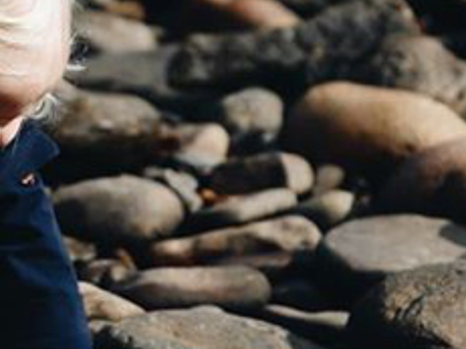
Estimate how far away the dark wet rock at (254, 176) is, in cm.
356.2
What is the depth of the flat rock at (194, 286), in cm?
312.1
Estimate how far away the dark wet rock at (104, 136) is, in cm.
356.4
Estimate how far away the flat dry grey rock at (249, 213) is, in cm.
342.8
